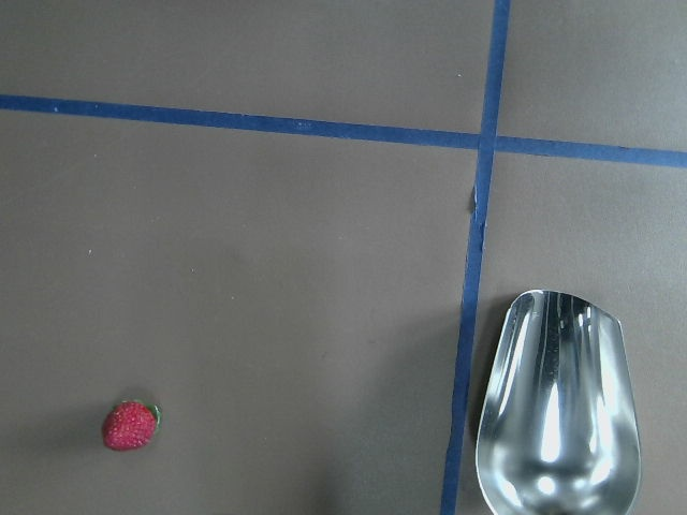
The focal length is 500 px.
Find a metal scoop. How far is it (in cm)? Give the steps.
Location: (558, 412)
Opposite edges: (483, 402), (633, 402)
Size in the image = 633 - 483 = 150 px
True size ≈ 9.3 cm
Depth = focal length * true size / size in the image = 500 * 9.3 / 150 = 31.0 cm
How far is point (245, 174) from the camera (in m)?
0.329
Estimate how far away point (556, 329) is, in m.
0.314
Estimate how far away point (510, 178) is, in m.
0.323
